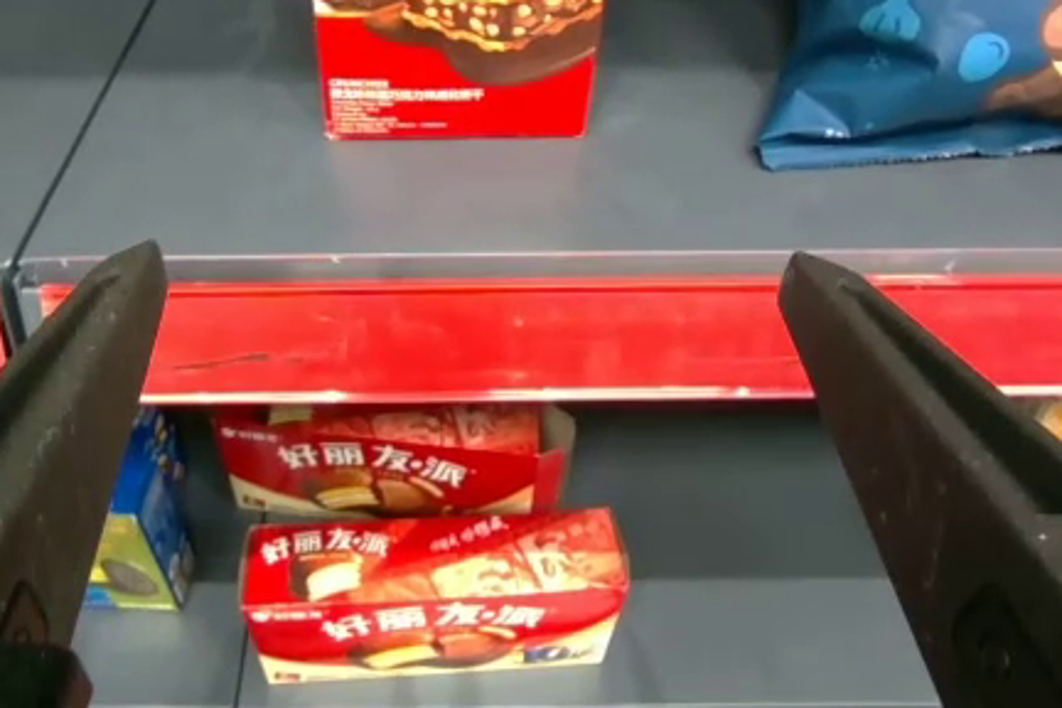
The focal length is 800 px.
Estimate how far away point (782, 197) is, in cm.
27.8
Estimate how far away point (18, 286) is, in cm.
25.9
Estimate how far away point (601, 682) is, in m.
0.582
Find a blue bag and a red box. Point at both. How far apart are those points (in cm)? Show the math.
Blue bag: pixel (1006, 3), depth: about 25.2 cm
Red box: pixel (465, 593), depth: about 50.2 cm
Gap in the image plane: about 32.1 cm
Depth gap = 50.2 - 25.2 = 25.0 cm
Straight-line distance = sqrt(gap in the image plane^2 + depth gap^2) = sqrt(32.1^2 + 25.0^2) = 40.7 cm
